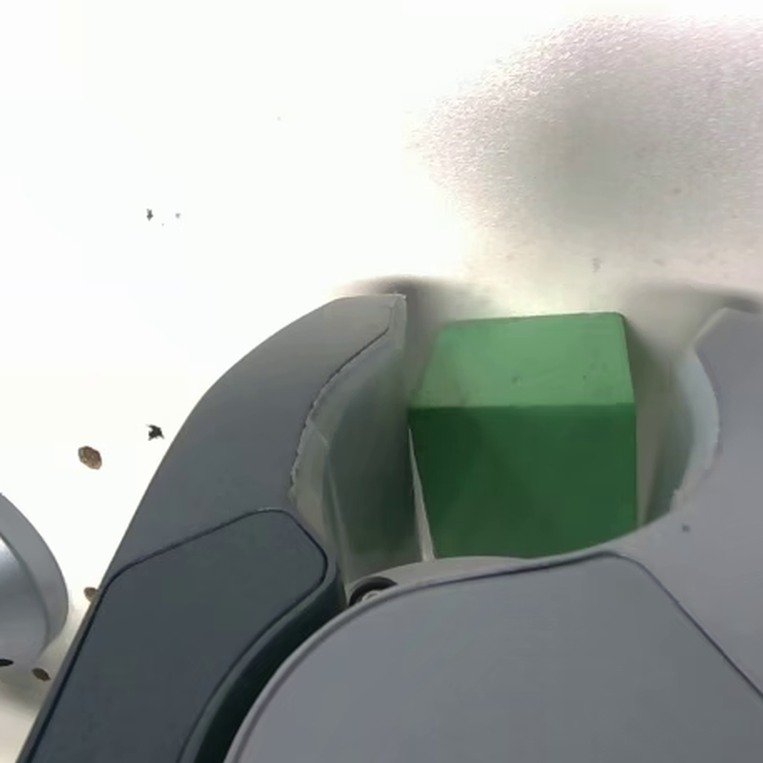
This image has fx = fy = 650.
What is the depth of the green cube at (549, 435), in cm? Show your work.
Physical size ≈ 3.8 cm
Opposite edges: (414, 444), (632, 431)
Size in pixels = sqrt((632 - 414)^2 + (444 - 431)^2) = 218 px
Depth = focal length * physical size / size in pixels = 650 * 3.8 / 218 = 11.3 cm
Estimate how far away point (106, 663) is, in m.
0.061
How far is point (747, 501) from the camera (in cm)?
6.6
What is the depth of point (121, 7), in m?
0.138
